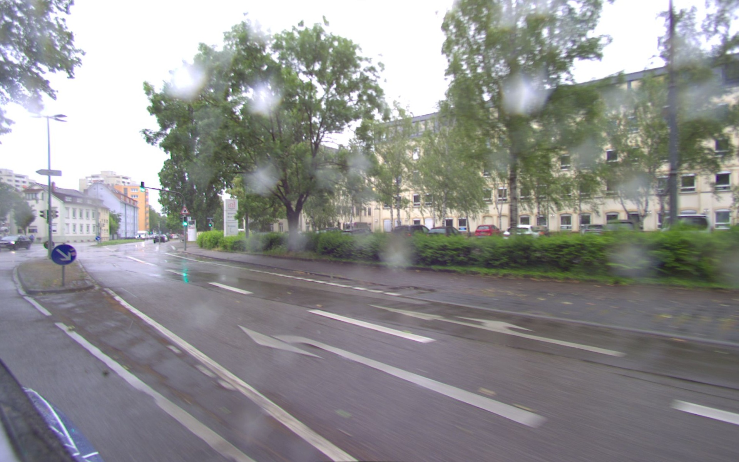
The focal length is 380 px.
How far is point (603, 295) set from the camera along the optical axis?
999 centimetres

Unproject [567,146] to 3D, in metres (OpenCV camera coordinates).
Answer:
(6.99, -2.78, 13.16)

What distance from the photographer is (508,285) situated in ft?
38.7

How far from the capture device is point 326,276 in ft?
50.1

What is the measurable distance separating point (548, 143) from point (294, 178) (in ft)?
53.4

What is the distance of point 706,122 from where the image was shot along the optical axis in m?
17.4

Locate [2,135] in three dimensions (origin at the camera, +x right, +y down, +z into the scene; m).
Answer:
(-16.57, -4.18, 17.60)

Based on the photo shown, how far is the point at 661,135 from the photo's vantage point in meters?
22.2

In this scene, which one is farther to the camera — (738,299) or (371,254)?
(371,254)

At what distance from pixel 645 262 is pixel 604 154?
16.2ft

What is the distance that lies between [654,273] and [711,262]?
1209mm

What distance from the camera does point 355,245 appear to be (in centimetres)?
1839

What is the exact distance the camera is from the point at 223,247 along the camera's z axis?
101 ft

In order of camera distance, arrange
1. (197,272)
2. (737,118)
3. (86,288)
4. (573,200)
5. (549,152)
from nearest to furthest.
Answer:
(86,288)
(549,152)
(197,272)
(737,118)
(573,200)

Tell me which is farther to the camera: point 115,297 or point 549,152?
point 549,152

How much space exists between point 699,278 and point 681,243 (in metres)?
0.94

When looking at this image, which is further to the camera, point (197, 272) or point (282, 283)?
point (197, 272)

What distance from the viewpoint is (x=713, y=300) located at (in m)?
8.40

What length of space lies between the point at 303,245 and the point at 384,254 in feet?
24.6

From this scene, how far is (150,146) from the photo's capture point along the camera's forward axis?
706 inches

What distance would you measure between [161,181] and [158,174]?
1820 millimetres

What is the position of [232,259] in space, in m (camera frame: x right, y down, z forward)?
(-8.35, 1.83, 24.39)

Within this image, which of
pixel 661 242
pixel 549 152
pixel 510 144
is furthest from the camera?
pixel 510 144
